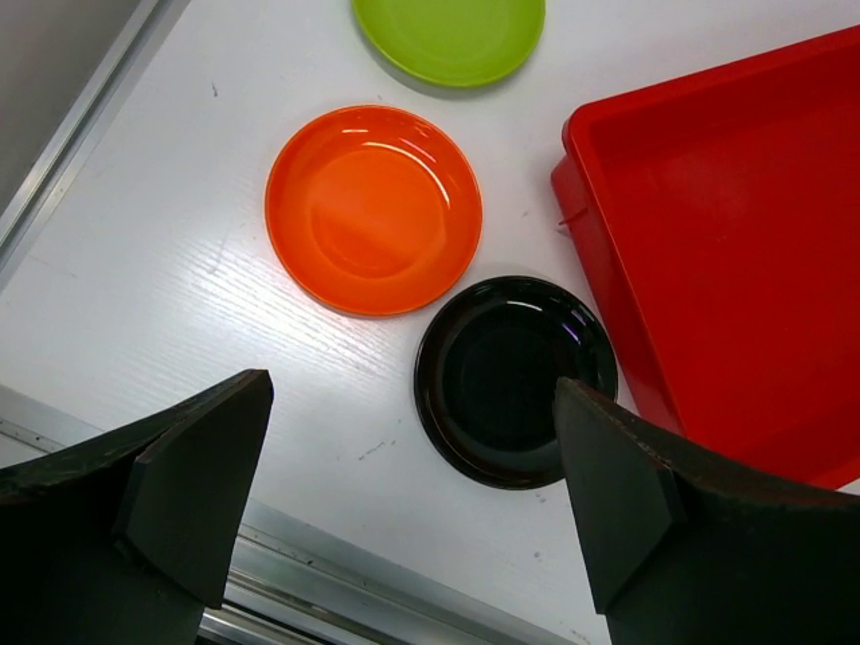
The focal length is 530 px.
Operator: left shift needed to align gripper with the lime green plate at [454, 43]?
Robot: no
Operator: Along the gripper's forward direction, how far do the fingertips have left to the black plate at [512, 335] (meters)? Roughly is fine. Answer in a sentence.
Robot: Projected onto the approach axis, the distance from the fingertips to the black plate at [512, 335] comes to 0.16 meters.
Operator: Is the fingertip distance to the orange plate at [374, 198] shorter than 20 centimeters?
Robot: no
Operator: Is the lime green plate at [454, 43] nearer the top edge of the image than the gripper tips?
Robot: Yes.
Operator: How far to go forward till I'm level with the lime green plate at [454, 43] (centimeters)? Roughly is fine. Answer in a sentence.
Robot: Measured along the approach axis, the fingertips are short of the lime green plate at [454, 43] by 34 centimeters.
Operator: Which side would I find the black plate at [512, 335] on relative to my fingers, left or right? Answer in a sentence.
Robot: With respect to the fingers, the black plate at [512, 335] is located on the right.
